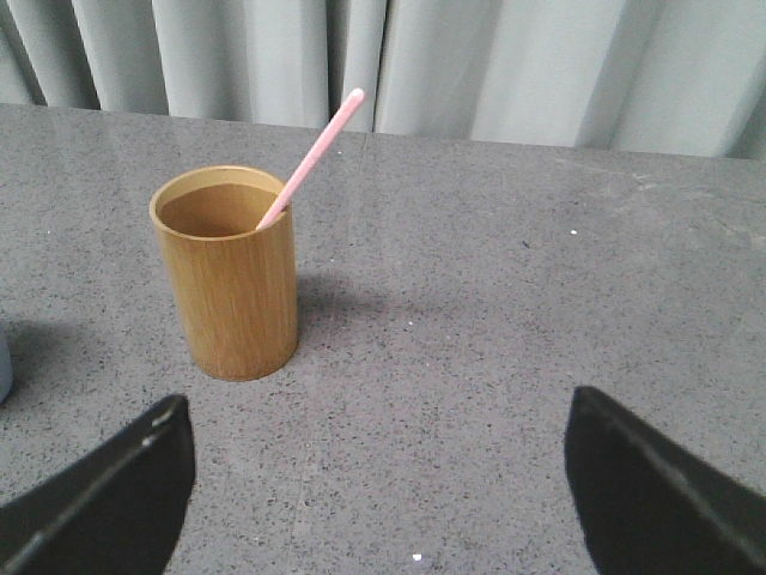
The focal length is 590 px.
The estimate for the length of the holder is 147mm.
The estimated width of the holder is 76mm.
The range from the camera to the holder is 353mm.
